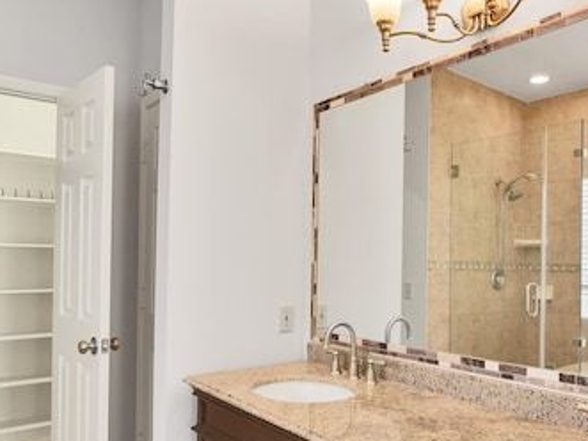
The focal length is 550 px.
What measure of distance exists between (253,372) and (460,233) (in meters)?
0.99

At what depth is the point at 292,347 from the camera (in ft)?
8.14

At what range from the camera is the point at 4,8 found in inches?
115

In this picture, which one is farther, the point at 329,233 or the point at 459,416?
the point at 329,233

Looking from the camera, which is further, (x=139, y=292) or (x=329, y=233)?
(x=139, y=292)

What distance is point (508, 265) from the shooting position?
1711 mm

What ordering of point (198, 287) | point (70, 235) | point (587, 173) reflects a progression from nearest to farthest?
point (587, 173) < point (198, 287) < point (70, 235)

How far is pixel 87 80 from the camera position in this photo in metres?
2.59

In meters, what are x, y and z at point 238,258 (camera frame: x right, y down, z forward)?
(-0.22, 0.16, 2.36)

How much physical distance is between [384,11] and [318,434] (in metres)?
1.38

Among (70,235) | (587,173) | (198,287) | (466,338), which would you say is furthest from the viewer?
(70,235)

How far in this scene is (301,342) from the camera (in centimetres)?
250

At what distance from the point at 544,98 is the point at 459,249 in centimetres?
57

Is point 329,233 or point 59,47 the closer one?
point 329,233

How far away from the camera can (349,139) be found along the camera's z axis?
2369mm

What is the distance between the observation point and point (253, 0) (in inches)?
96.8

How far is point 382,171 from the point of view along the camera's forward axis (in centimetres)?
222

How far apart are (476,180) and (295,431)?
1.00m

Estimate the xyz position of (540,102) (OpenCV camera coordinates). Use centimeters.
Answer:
(75, -36, 162)

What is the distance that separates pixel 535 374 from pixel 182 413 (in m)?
1.35

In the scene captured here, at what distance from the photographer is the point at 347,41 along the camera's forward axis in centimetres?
238

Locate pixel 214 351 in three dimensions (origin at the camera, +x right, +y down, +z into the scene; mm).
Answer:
(-316, 534, 2269)

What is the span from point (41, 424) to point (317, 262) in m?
2.95
